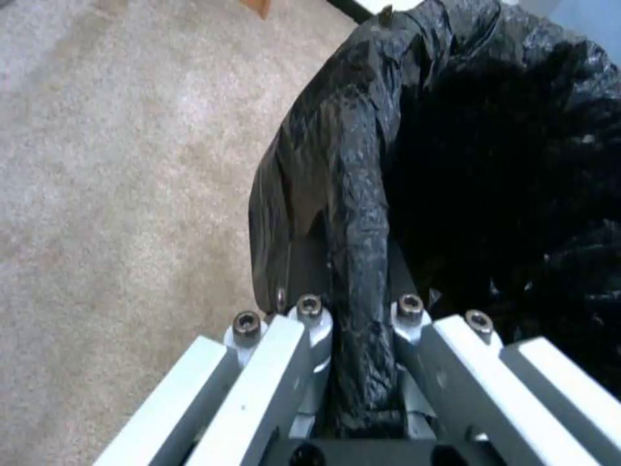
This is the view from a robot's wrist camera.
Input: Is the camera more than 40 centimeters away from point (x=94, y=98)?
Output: yes
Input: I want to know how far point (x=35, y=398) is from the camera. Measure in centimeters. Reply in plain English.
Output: The depth of point (x=35, y=398) is 30.6 centimeters.
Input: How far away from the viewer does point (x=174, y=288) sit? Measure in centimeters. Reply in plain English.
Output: Relative to the camera, point (x=174, y=288) sits at a depth of 41.9 centimeters.
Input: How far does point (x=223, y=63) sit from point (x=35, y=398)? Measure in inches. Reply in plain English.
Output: Between point (x=35, y=398) and point (x=223, y=63), the distance is 21.9 inches.
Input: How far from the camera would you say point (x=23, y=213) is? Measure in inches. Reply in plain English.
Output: Point (x=23, y=213) sits 14.7 inches from the camera.
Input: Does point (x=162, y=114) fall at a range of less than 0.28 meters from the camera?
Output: no
